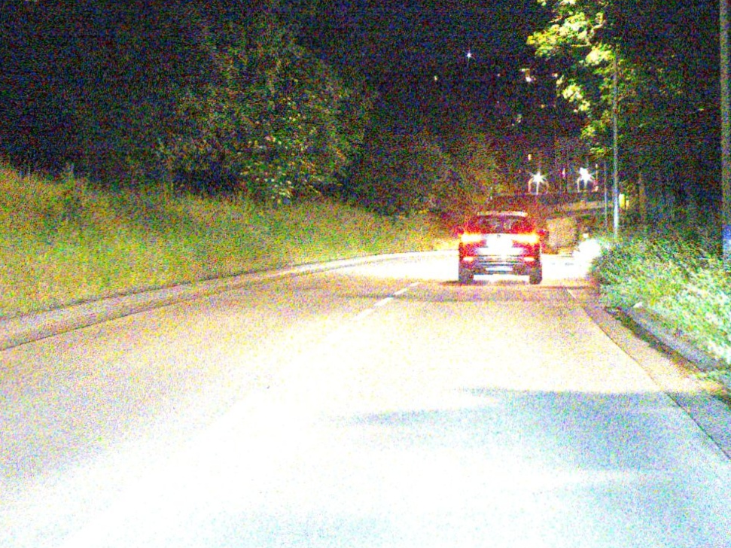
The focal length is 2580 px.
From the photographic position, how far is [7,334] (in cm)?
2857

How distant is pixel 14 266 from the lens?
102 feet

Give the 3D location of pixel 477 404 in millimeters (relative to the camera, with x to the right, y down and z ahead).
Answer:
(849, 986, 19534)

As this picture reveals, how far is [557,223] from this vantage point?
55040 mm

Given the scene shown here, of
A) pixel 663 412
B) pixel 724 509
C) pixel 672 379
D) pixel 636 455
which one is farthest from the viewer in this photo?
pixel 672 379

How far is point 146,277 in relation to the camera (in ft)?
132

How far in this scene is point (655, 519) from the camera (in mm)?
12685

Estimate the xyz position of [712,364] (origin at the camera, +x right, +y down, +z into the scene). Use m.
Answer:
(3.40, 0.88, 25.13)

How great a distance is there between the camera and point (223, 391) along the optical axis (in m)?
21.0

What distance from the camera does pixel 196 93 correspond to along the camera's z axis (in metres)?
58.8

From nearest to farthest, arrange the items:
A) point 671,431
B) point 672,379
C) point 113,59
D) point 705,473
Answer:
point 705,473 → point 671,431 → point 672,379 → point 113,59

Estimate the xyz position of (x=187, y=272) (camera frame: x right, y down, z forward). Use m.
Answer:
(-3.11, -0.03, 45.29)

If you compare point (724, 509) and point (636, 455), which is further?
point (636, 455)

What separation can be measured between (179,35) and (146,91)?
3778 millimetres

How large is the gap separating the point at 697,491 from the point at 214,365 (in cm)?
1042

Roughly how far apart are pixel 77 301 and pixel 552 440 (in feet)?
58.3

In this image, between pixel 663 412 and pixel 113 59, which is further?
pixel 113 59

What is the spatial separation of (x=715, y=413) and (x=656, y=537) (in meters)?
7.29

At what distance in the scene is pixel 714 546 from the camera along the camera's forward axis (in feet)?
38.2

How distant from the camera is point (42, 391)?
20.4 metres

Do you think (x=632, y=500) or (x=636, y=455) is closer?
(x=632, y=500)

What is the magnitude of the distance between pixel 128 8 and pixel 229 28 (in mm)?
2372

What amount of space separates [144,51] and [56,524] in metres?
46.1
